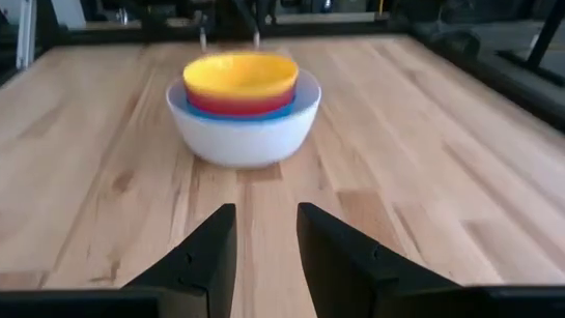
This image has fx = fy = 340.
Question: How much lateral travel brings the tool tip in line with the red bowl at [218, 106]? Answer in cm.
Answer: left: 3

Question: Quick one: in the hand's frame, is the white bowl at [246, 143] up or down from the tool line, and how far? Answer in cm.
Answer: down: 4

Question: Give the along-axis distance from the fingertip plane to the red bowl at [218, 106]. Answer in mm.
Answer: 212

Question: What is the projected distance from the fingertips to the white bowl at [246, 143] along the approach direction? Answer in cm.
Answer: 19

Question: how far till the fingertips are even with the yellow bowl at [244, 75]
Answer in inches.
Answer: 12

